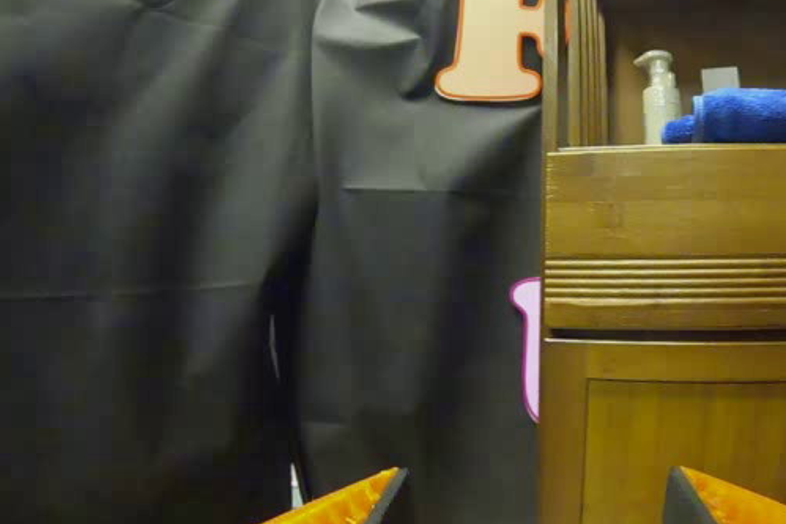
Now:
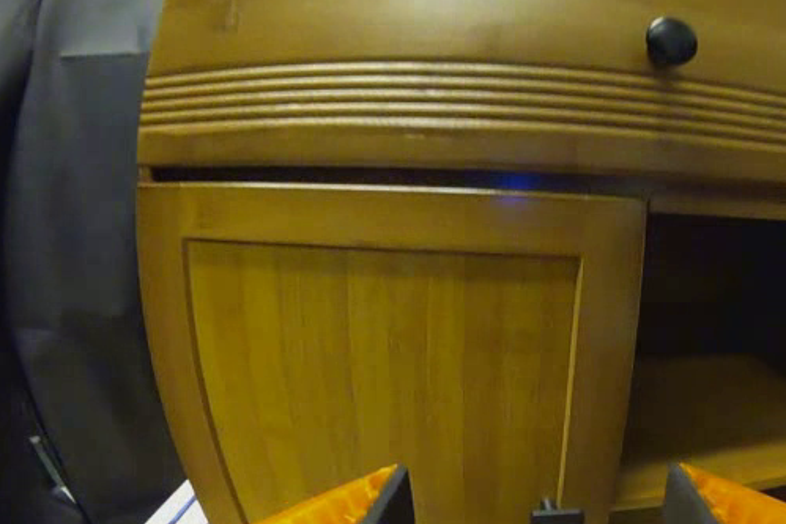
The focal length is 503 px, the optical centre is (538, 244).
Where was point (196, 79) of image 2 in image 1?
[593, 265]
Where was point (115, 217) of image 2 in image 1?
[410, 328]
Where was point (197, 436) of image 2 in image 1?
[566, 512]
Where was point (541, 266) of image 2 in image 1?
out of view
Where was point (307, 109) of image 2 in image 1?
[688, 290]
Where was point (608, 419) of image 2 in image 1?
out of view
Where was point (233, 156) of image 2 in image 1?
[631, 321]
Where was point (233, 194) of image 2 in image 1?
[634, 348]
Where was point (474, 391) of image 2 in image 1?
out of view
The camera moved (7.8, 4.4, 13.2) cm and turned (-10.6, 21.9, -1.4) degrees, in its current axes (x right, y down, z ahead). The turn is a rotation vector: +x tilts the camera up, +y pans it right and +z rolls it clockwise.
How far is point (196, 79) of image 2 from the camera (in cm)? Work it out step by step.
Same point in image 1: (593, 265)
Lens distortion: too large to triangulate
Estimated depth ≈ 20.1 cm
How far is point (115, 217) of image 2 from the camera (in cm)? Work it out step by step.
Same point in image 1: (410, 328)
Lens distortion: too large to triangulate
Estimated depth ≈ 44.3 cm
